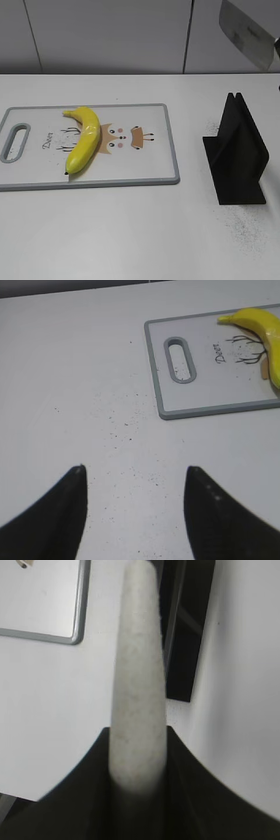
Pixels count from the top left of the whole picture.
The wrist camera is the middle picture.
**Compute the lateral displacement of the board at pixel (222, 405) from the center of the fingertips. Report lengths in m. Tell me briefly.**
About 0.124m to the right.

